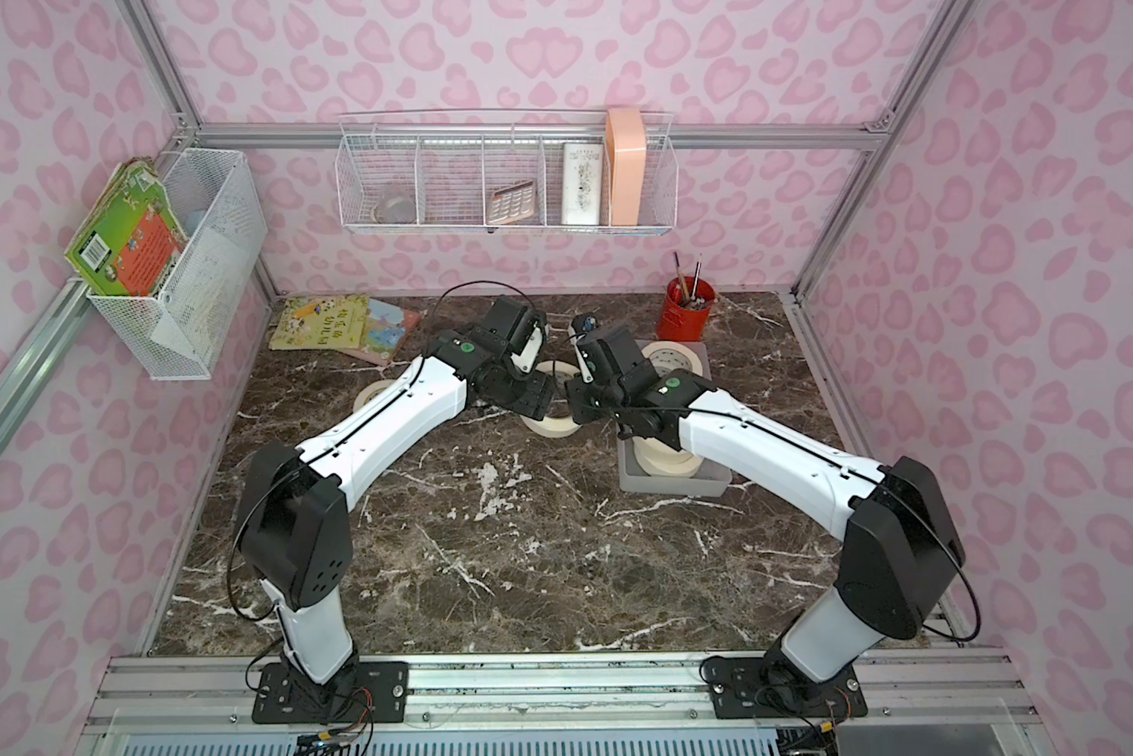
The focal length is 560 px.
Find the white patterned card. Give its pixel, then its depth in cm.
(582, 204), 95.4 cm
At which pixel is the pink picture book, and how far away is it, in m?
(389, 326), 1.159 m
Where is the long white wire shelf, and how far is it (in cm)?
(394, 171), 100.8 cm
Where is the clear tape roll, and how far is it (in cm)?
(387, 210), 95.0 cm
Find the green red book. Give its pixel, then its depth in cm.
(133, 237), 73.4 cm
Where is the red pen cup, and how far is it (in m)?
(685, 310), 1.059 m
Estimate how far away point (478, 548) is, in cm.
87.6
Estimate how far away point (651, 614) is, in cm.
81.6
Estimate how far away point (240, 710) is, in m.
0.737
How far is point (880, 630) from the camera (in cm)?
47.4
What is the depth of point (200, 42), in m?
0.867
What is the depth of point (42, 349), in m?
0.633
